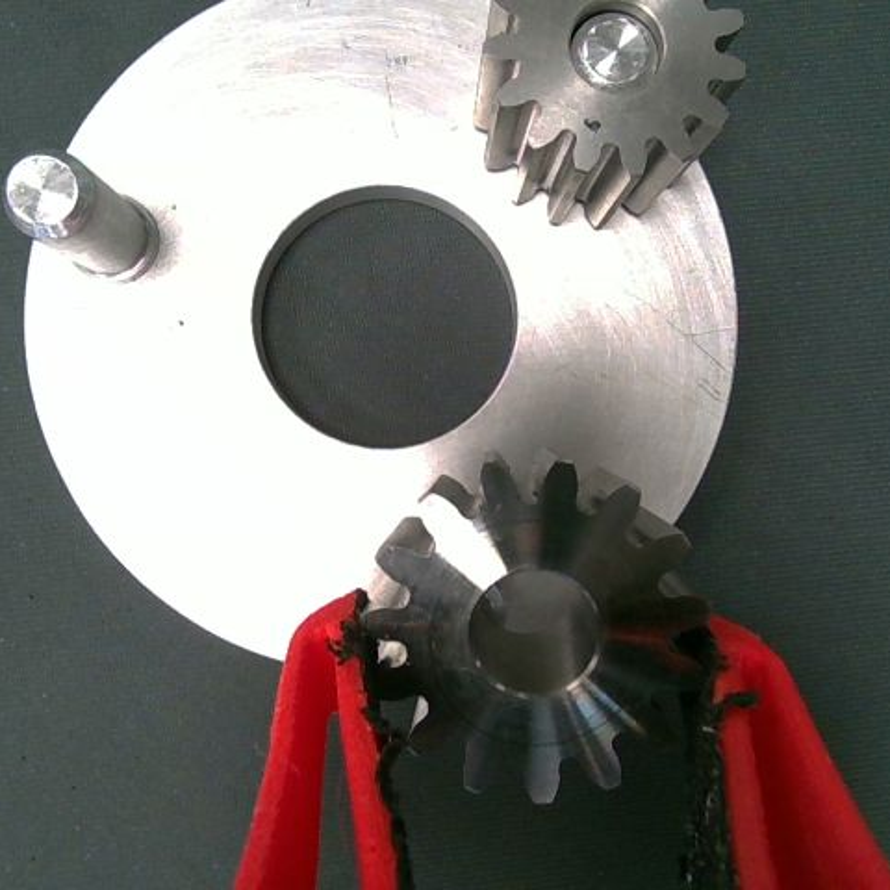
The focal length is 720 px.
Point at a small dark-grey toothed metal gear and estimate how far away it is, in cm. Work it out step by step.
Position in the image: (601, 97)
Edge pixels: (475, 114), (727, 114)
Span in the image = 727 - 475 = 252 px
Real span ≈ 4.2 cm
Depth = focal length × real span / span in the image = 720 × 4.2 / 252 = 12.0 cm
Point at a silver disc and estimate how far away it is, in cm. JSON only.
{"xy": [271, 106], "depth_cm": 13.6}
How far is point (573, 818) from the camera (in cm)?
14.4
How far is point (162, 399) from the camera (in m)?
0.136
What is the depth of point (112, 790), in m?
0.141
